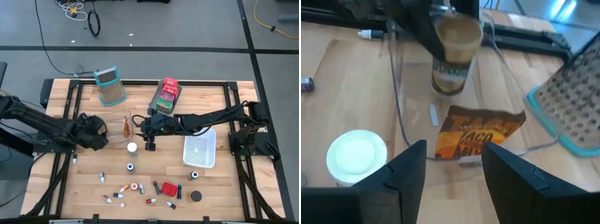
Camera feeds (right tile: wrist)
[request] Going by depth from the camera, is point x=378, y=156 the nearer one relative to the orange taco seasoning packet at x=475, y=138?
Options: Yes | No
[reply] Yes
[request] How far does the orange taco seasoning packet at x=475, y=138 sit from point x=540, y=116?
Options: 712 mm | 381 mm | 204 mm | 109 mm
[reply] 204 mm
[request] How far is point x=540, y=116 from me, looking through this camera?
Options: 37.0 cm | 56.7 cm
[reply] 37.0 cm
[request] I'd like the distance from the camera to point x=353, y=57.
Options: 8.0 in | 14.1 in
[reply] 14.1 in
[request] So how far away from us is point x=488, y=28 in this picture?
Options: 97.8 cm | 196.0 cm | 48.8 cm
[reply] 48.8 cm
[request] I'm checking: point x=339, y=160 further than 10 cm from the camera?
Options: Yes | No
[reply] Yes
